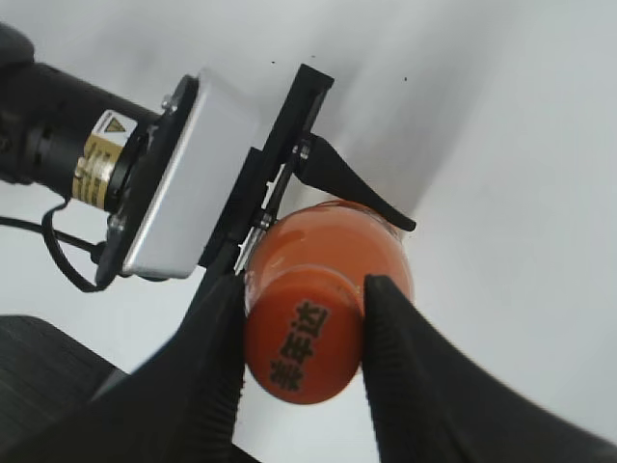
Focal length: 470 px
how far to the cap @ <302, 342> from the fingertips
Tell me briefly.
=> 1.2 centimeters away.
